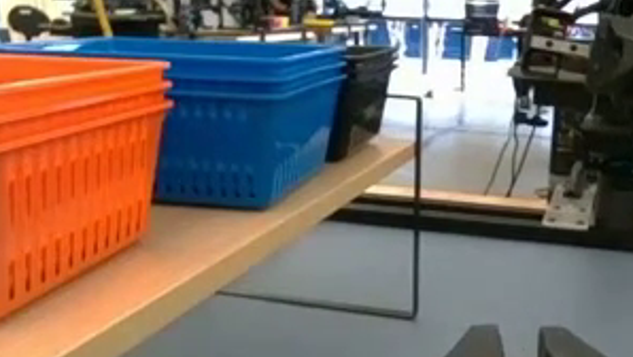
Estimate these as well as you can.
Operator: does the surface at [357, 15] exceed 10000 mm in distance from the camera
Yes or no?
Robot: No
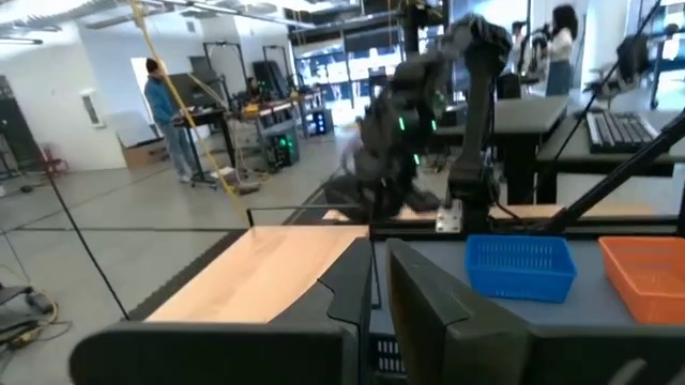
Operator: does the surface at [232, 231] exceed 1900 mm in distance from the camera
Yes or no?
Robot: Yes
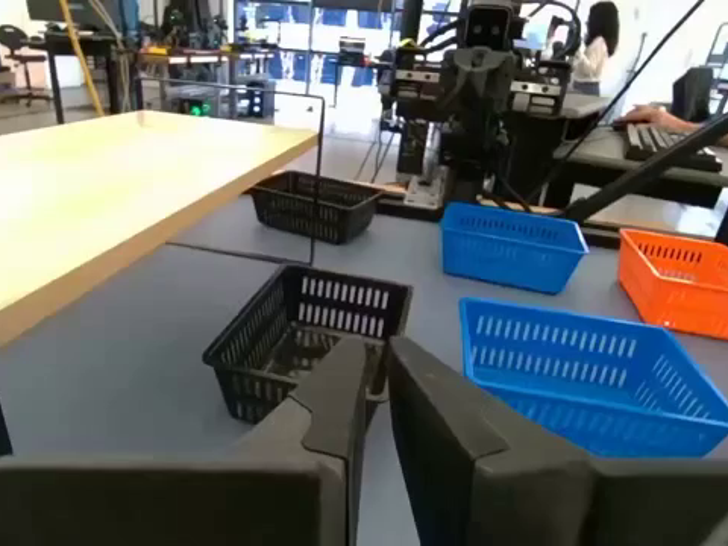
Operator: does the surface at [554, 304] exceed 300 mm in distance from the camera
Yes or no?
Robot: Yes
